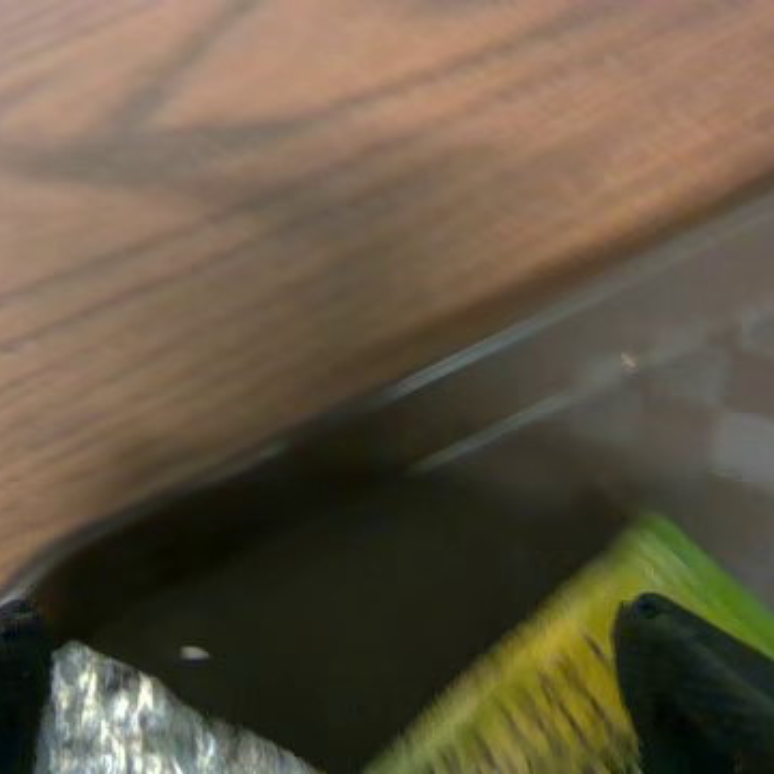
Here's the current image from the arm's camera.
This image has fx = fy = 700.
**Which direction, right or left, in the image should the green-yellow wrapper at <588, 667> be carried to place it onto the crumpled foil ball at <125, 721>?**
Left.

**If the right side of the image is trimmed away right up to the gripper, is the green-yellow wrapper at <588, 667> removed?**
Yes.

